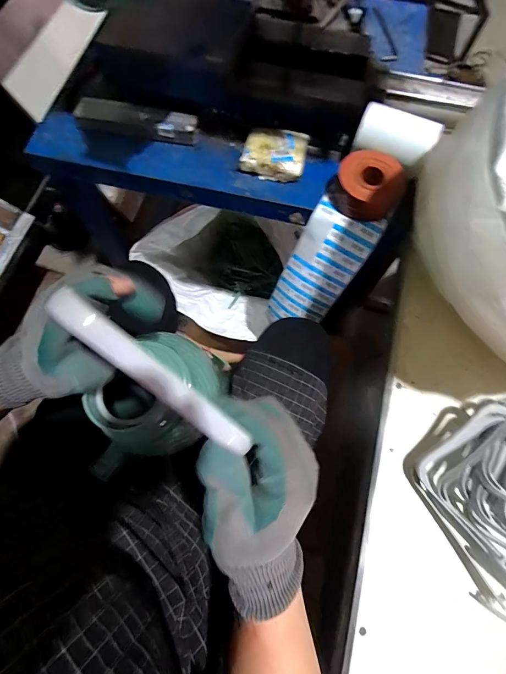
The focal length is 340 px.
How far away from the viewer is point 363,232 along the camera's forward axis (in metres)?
0.534

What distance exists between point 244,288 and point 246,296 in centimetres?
4.2

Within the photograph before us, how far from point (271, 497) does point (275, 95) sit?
60.1cm

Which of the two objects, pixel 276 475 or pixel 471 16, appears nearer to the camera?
pixel 276 475

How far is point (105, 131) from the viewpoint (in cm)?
56.5

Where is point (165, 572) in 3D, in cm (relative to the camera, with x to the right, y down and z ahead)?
(-8.9, 23.9, 34.1)

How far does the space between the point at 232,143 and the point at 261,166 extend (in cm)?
8.5

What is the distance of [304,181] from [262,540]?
0.513m

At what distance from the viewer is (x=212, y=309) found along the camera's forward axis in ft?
2.922

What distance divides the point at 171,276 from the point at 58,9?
2.446ft

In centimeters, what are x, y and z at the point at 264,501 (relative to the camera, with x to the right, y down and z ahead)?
(0.7, 10.0, 20.4)

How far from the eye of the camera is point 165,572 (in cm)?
34.1

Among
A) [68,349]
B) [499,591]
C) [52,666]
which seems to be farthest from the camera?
[499,591]

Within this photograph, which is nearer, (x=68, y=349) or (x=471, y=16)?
(x=68, y=349)

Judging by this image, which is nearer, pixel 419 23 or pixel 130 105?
pixel 130 105

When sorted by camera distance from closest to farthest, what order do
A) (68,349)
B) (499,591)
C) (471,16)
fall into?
(68,349), (499,591), (471,16)

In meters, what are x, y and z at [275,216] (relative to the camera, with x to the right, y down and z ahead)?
(0.039, -0.205, 0.571)

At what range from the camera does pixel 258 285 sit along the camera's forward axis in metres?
1.021

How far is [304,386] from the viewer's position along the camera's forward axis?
1.558 feet

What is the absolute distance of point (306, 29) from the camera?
620mm

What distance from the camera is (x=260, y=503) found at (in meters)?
0.205

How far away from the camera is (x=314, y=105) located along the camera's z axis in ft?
1.810

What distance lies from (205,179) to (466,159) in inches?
14.76
